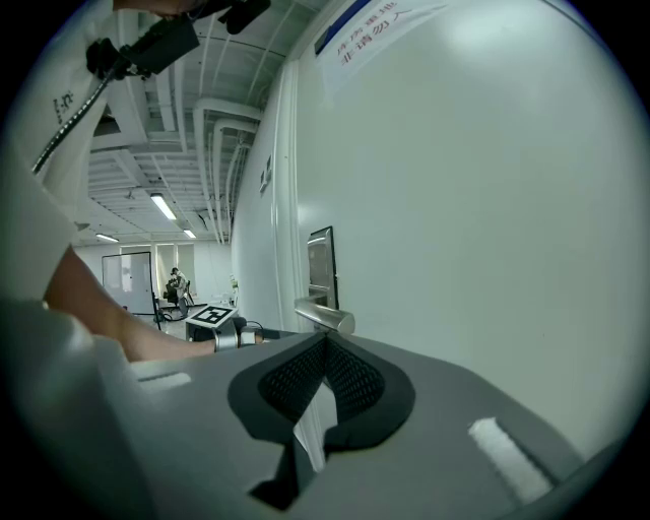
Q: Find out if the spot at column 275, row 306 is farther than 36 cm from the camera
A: yes
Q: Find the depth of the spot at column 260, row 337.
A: approximately 19.6 cm
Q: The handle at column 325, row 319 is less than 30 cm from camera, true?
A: yes
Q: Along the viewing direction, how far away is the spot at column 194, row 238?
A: approximately 330.9 cm
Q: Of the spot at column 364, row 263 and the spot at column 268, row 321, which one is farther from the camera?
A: the spot at column 268, row 321
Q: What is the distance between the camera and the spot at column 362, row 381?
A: approximately 6.6 cm
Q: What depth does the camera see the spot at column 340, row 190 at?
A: approximately 23.1 cm
